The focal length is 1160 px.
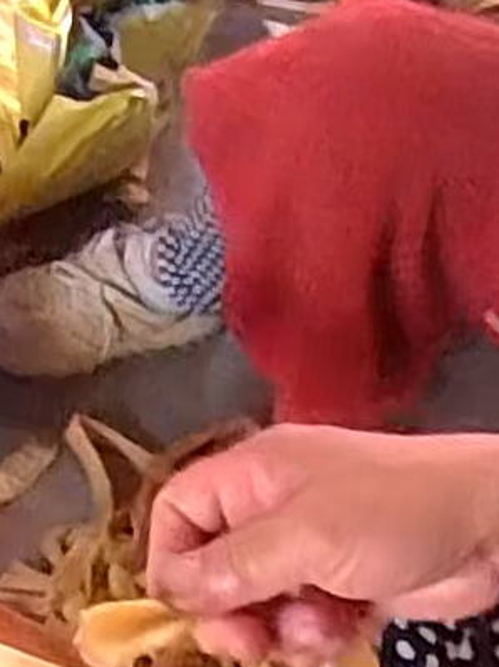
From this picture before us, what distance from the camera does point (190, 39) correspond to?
1129mm

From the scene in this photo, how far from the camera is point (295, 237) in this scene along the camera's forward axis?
815mm

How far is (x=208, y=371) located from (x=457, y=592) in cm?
77.9

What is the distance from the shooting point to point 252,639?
1.208 feet

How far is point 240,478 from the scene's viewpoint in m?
0.380

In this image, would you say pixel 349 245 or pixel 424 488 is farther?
pixel 349 245

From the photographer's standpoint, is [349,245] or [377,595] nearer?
[377,595]

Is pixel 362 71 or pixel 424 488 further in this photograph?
pixel 362 71

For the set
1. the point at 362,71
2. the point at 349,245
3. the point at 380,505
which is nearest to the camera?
the point at 380,505

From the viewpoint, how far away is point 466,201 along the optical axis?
794 millimetres

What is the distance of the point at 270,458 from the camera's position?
1.232 feet

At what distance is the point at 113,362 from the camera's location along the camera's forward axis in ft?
3.567

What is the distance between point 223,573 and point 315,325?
0.517 meters

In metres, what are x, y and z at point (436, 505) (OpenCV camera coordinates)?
(0.055, 0.051, 0.349)

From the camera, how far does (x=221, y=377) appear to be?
3.737 ft

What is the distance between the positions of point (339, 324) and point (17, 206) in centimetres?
40.1

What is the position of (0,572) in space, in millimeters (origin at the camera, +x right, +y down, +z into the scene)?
(-204, 196, 937)

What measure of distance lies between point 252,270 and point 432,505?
50.1 centimetres

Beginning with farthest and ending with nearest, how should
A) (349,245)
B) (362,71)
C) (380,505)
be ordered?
(349,245), (362,71), (380,505)

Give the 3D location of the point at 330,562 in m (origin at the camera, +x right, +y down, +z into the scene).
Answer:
(0.024, 0.069, 0.353)

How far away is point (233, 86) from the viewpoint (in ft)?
2.433

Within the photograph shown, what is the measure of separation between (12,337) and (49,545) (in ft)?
0.662

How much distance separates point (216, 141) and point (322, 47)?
99 mm
